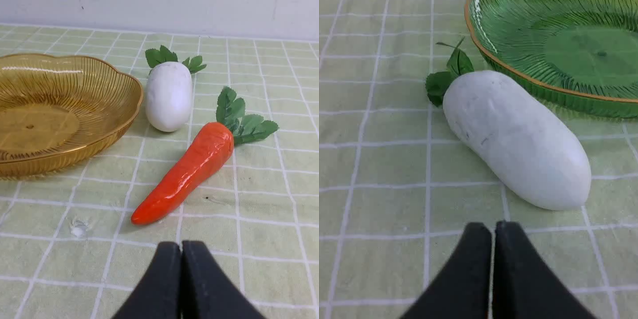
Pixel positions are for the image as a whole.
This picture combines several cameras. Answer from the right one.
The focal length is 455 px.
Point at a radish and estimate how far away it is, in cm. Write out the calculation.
Location: (515, 137)
Edges: (484, 161), (541, 104)
Apparent span = sqrt((541 - 484)**2 + (161 - 104)**2) = 81 px
True span ~ 5.0 cm
Depth = focal length * true span / apparent span = 455 * 5.0 / 81 = 28.1 cm
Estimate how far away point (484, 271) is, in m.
0.090
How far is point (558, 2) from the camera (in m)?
0.459
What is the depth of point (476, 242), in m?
0.102
